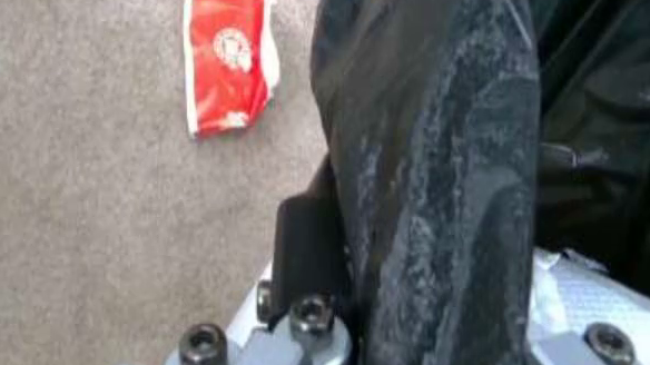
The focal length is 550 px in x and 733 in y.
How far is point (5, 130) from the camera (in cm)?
45.0
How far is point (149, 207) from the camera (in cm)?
48.5
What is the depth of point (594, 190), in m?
0.213
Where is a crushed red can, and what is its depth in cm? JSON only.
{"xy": [229, 49], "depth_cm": 57.0}
